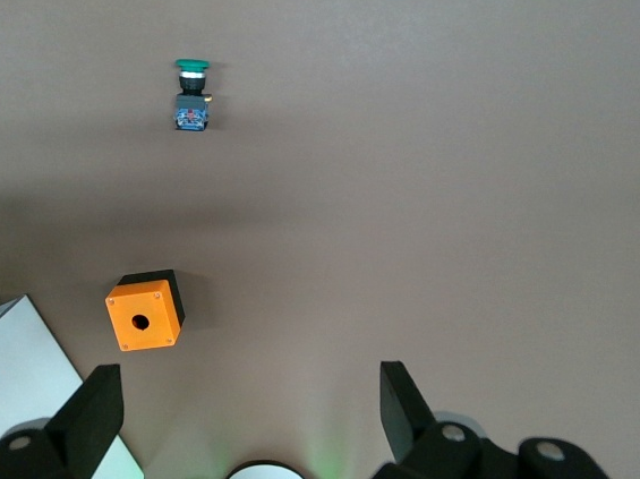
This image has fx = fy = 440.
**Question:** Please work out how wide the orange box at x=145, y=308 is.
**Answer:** roughly 3.6 inches

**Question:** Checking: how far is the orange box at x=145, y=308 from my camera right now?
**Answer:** Looks like 21.3 inches.

